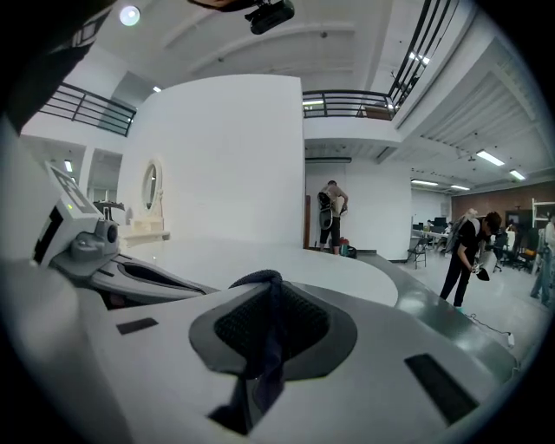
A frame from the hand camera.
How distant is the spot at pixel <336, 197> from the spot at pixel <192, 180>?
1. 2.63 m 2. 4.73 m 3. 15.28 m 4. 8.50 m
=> 1. 2.63 m
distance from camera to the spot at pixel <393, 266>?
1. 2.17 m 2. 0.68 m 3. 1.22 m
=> 1. 2.17 m
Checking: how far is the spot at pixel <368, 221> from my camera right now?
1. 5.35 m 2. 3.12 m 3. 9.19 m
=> 2. 3.12 m
